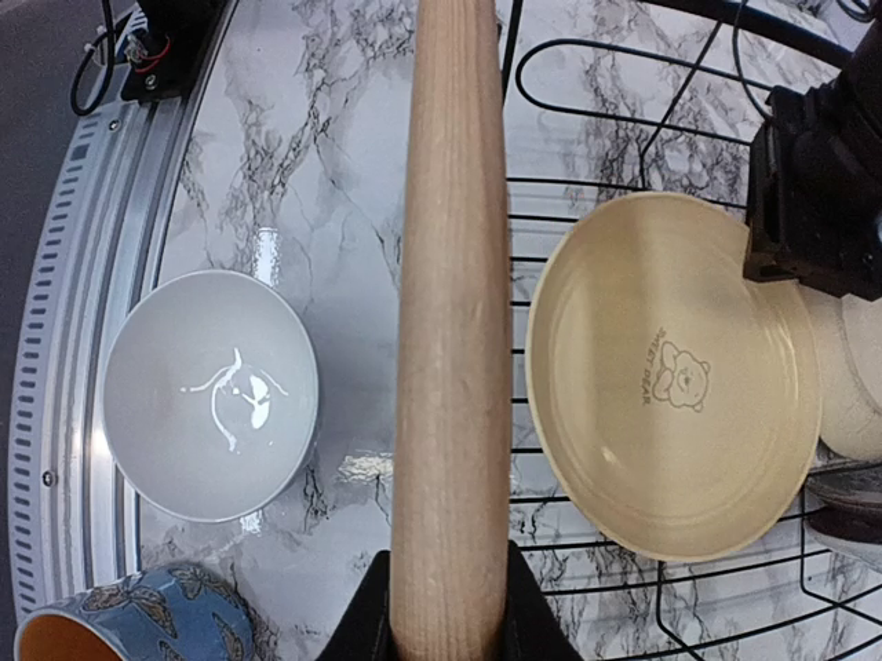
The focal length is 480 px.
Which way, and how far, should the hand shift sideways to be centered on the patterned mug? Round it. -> 5 inches to the left
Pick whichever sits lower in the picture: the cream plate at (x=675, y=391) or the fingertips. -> The fingertips
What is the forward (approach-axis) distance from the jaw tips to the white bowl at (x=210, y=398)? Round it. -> 6 inches
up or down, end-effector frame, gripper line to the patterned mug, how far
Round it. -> 4 inches down
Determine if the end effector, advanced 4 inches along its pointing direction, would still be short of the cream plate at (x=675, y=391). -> Yes
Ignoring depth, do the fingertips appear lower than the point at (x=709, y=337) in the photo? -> Yes
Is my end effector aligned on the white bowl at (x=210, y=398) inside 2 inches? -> No
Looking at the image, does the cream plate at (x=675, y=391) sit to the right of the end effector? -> Yes
